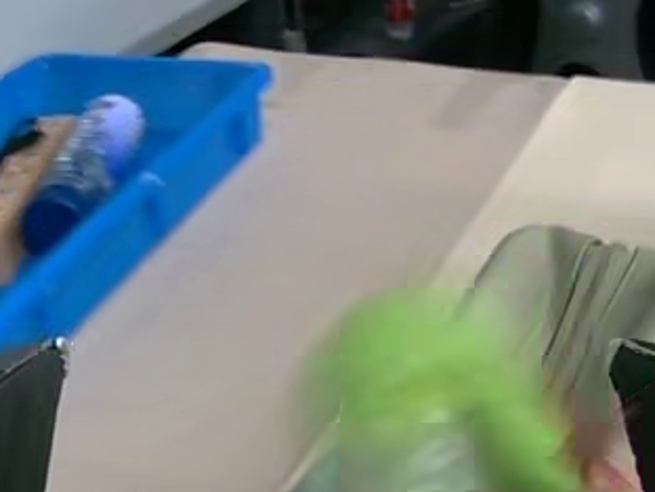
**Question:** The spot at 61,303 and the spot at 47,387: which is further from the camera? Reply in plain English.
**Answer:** Comparing how far the spot at 61,303 and the spot at 47,387 are from the camera, the farther is the spot at 61,303.

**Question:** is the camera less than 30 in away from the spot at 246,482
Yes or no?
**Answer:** Yes

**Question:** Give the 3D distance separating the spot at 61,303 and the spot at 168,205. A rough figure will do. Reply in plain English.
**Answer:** A straight line from the spot at 61,303 to the spot at 168,205 would be 5 in long.

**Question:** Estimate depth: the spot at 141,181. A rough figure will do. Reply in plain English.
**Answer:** The image puts the spot at 141,181 at a depth of 20 in.

